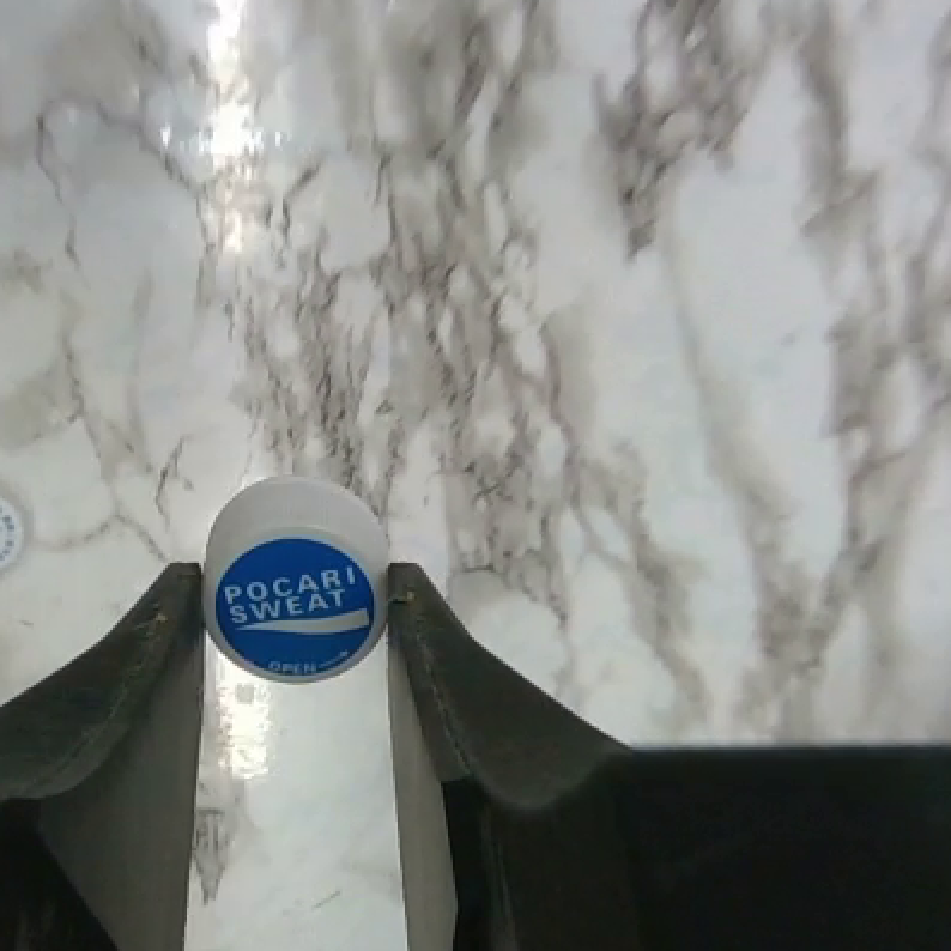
The horizontal direction the marble must move in the image to reach the small whitish round cap at (295, 566) is left.
Sliding the marble over to the small whitish round cap at (295, 566) would move it in the image in this vertical direction: down.
Judged by distance to the camera, the marble versus the small whitish round cap at (295, 566) is farther.
